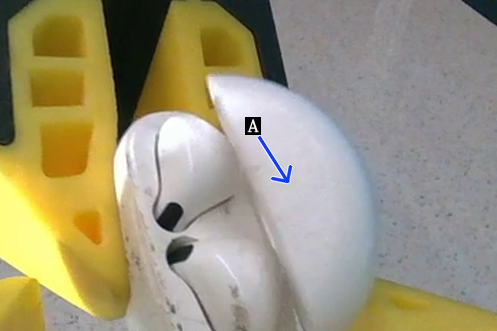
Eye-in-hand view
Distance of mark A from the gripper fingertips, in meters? 0.029 m
